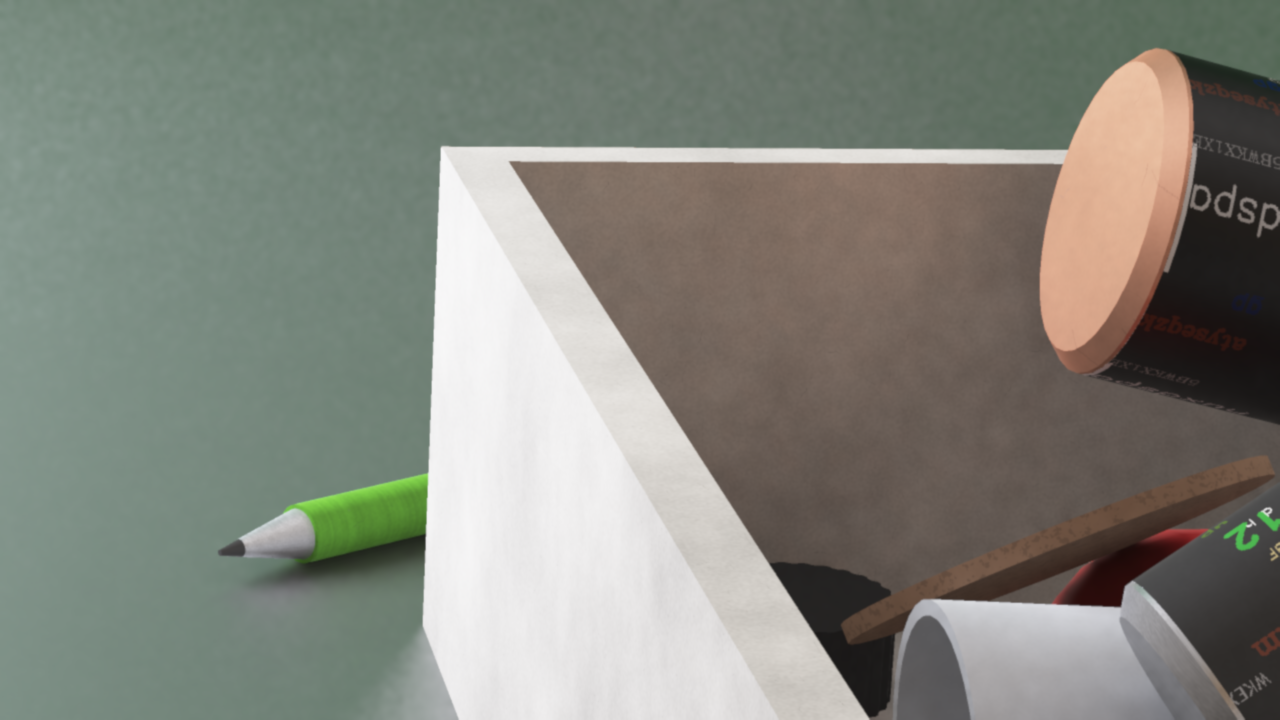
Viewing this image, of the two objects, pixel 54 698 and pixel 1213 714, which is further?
pixel 54 698

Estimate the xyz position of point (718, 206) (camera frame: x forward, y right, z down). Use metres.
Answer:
(0.922, 0.019, -0.036)

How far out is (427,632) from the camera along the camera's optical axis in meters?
0.95

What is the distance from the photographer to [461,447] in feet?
2.92

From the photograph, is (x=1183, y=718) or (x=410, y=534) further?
(x=410, y=534)

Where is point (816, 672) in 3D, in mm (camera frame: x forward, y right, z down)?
(604, 27, 48)

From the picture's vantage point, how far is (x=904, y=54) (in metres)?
1.62

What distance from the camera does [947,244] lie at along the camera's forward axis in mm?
936

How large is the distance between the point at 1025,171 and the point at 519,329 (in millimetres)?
174

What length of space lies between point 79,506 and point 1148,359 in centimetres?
31.4

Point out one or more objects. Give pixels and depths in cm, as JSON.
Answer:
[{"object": "coaster", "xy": [1066, 545], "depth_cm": 73.6}]

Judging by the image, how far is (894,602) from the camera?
0.75 m

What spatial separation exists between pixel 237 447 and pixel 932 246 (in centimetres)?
23.6

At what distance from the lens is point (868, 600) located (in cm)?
90.9

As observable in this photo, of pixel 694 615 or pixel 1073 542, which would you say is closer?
pixel 694 615

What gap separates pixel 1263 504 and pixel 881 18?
1.03 m

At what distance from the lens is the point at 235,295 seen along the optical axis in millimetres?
1224

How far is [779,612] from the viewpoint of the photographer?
2.063 feet
